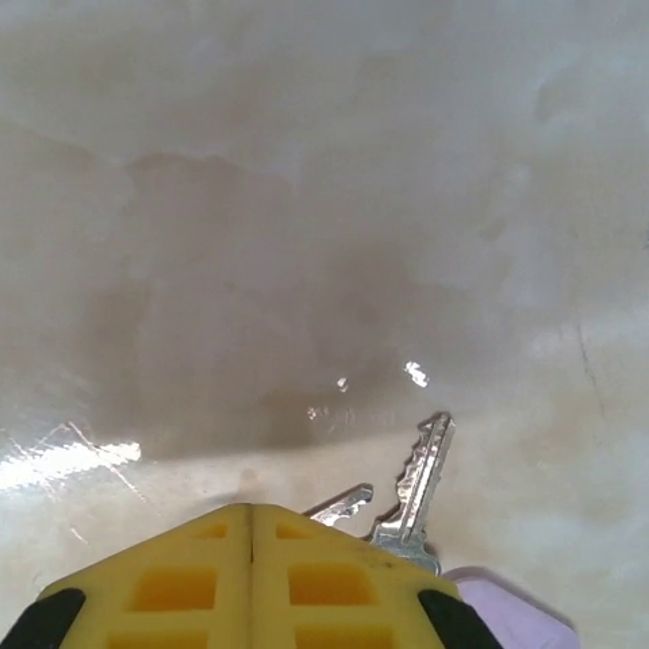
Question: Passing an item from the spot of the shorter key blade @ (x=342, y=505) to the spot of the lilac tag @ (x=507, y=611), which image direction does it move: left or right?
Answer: right

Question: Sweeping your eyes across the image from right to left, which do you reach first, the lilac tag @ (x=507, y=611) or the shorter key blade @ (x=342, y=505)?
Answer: the lilac tag

